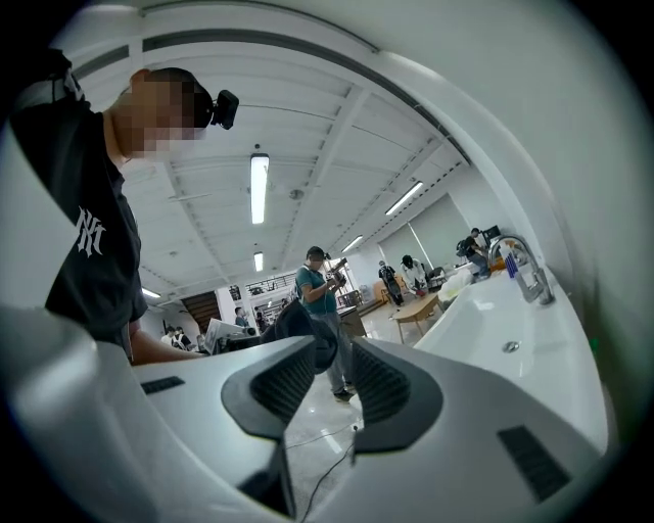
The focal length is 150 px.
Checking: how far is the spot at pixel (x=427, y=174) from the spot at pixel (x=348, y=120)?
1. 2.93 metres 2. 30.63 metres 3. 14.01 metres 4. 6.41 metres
1. 2.93 metres
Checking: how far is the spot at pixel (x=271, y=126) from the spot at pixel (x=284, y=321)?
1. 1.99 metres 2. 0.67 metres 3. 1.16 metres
1. 1.99 metres
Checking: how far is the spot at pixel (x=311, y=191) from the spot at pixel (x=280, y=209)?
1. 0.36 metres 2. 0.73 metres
2. 0.73 metres
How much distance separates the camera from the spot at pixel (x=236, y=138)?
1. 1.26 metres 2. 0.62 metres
1. 1.26 metres
